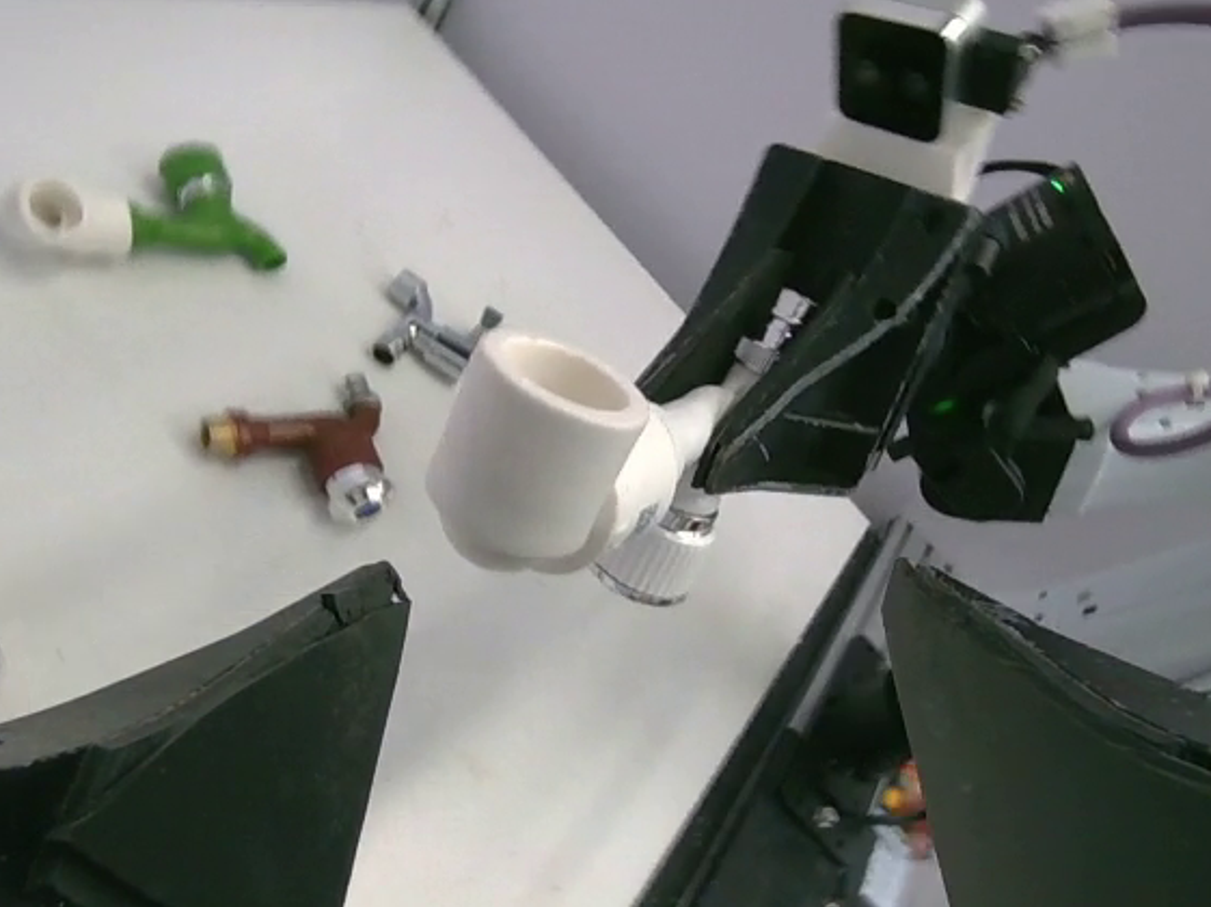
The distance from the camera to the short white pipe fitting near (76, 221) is 44.4 cm.
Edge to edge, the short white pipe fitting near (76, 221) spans 3.4 cm.
